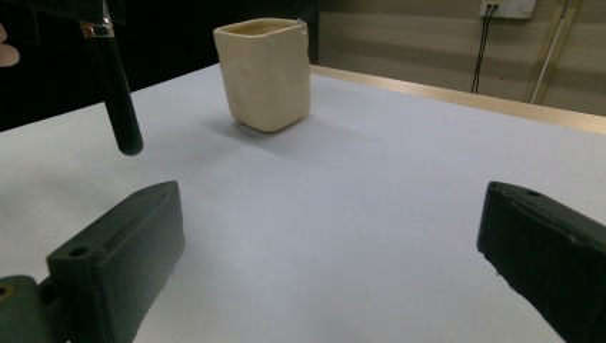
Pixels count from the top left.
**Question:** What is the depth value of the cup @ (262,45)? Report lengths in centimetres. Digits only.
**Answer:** 29.9

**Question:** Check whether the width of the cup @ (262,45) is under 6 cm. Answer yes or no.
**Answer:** no

